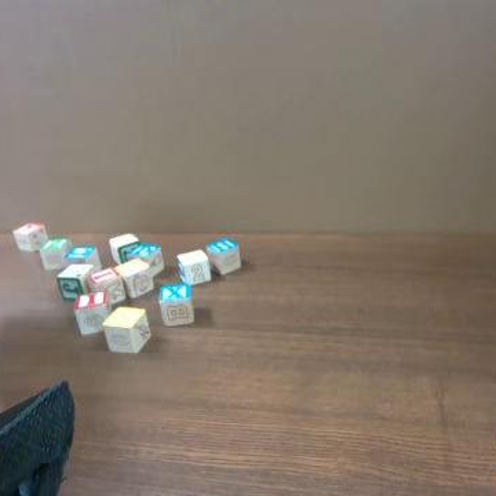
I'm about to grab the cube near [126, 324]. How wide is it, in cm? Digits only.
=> 4.0
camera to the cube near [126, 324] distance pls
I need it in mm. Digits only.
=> 401
